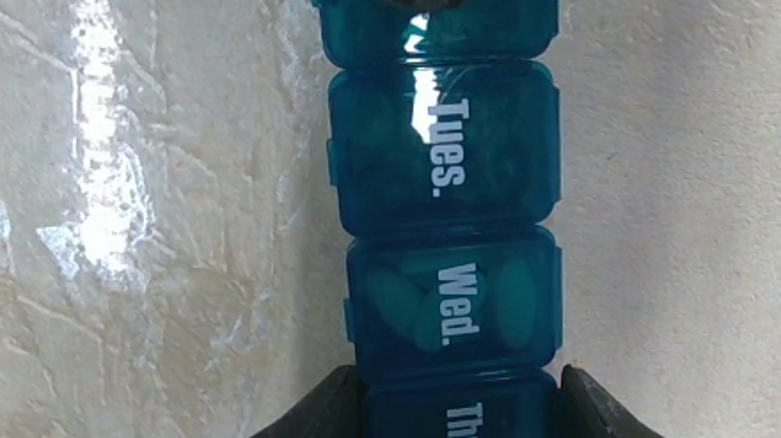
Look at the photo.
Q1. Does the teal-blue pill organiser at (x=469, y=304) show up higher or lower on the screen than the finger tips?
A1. higher

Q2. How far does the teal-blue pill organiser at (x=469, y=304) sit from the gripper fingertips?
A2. 2.7 cm

